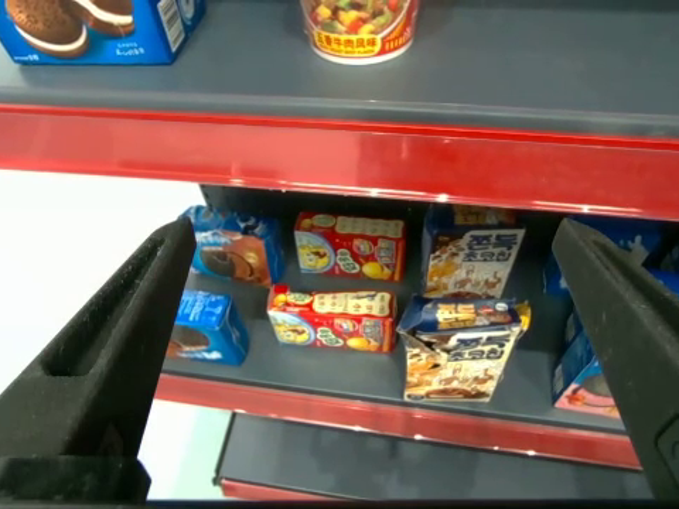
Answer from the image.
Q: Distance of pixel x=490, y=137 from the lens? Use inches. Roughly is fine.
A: 9 inches
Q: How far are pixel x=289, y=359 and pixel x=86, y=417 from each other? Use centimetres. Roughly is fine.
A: 52 centimetres
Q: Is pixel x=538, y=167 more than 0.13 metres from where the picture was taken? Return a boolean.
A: true
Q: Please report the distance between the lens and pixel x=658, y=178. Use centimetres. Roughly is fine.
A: 22 centimetres
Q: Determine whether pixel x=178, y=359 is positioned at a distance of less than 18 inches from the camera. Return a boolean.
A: false
